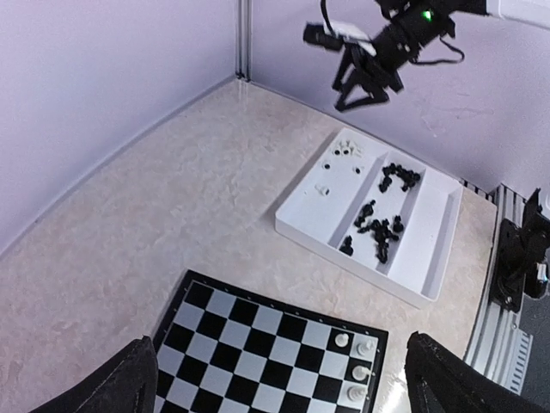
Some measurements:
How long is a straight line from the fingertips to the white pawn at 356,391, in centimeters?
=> ~29.0 centimeters
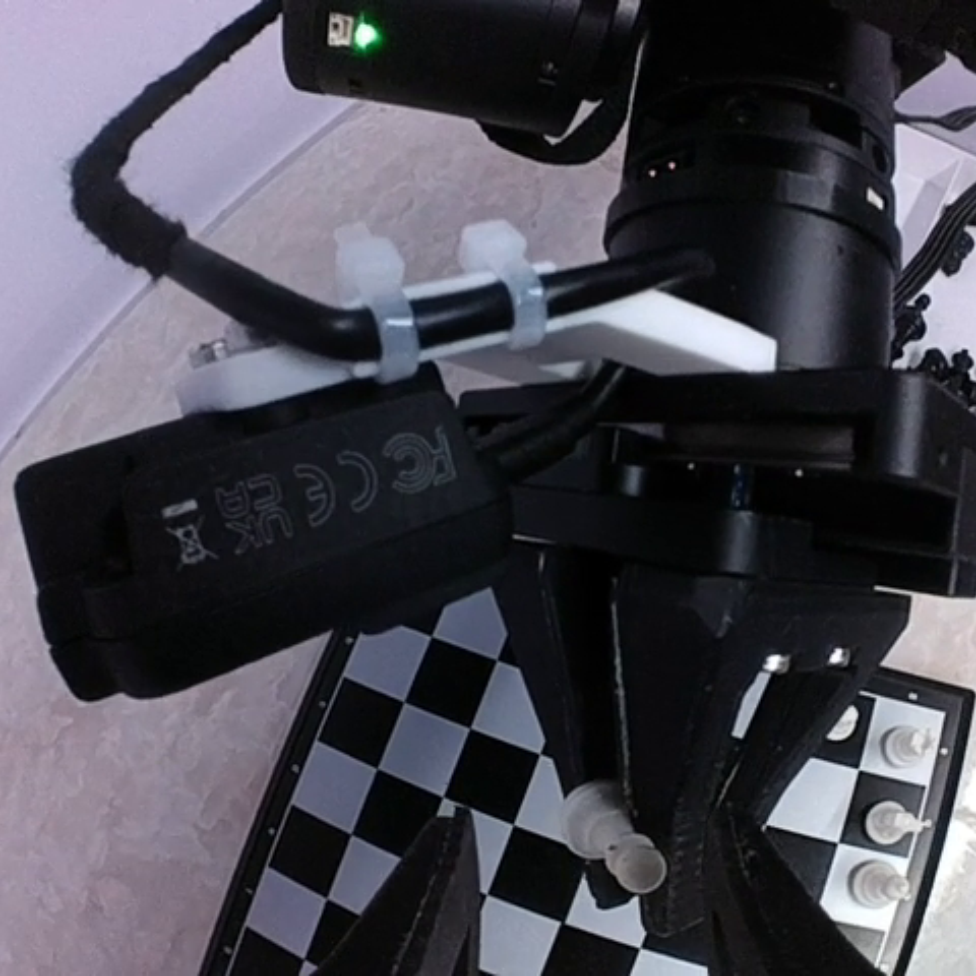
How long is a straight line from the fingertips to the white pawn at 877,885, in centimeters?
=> ~21.0 centimeters
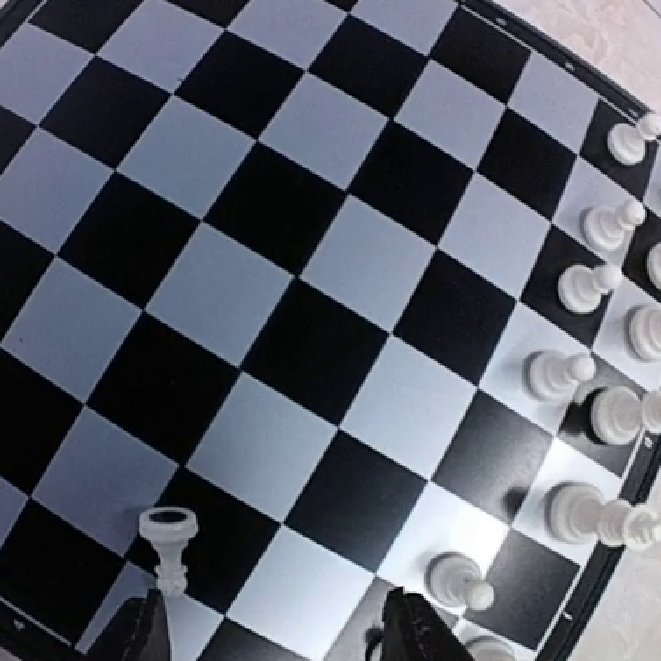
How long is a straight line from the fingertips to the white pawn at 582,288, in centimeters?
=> ~14.3 centimeters
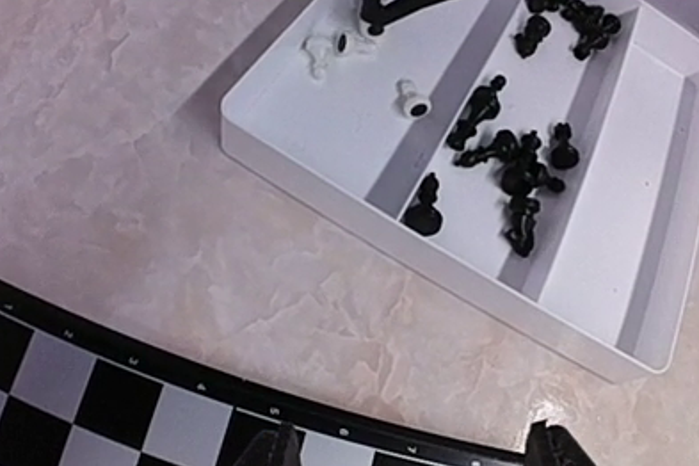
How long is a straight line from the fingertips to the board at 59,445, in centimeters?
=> ~20.3 centimeters
